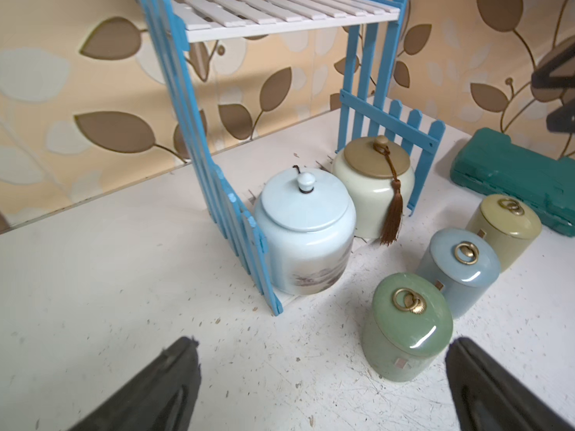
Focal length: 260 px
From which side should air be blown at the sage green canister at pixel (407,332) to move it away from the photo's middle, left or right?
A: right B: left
B
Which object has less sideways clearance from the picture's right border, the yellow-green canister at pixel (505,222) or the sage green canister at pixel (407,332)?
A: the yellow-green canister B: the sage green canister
A
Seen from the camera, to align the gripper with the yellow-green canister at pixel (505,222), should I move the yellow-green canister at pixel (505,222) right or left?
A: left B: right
A
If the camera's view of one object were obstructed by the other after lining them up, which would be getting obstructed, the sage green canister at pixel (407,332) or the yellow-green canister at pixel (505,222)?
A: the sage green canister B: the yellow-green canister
B
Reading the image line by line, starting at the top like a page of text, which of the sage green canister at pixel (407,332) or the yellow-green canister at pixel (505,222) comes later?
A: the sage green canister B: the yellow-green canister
A
